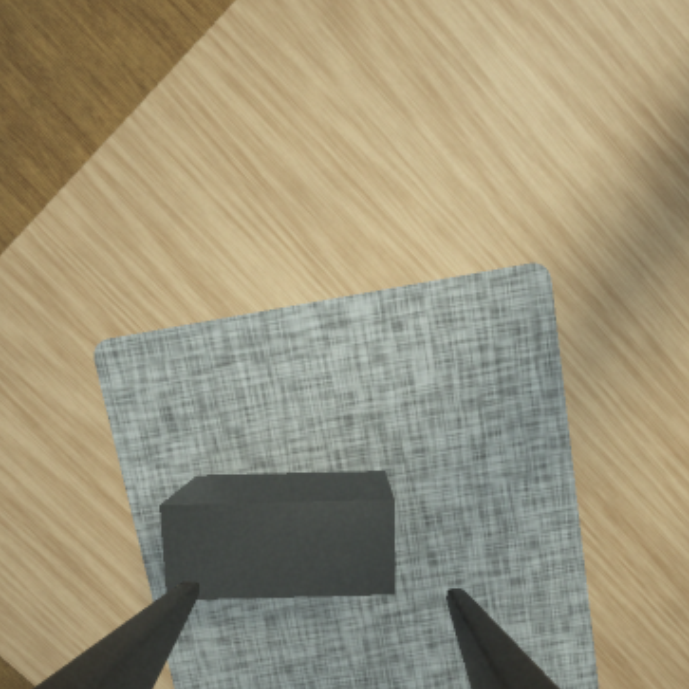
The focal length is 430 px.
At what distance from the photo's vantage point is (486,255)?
0.251m

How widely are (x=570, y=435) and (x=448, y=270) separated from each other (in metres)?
0.121

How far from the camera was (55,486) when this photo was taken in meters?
0.248

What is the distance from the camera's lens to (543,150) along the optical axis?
0.253 metres

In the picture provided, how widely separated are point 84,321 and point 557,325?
271 millimetres

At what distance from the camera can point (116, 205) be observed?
0.832ft

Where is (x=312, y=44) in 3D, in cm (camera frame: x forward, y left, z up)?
(25.6, 1.7, 15.5)

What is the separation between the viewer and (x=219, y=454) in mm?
248

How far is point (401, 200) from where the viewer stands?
25.3 centimetres

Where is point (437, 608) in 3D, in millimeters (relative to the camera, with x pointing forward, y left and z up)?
(243, -58, -165)

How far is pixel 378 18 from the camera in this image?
25.6cm

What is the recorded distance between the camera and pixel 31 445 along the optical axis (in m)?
0.249

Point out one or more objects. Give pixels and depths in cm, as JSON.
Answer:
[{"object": "block", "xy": [281, 536], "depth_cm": 19.5}]
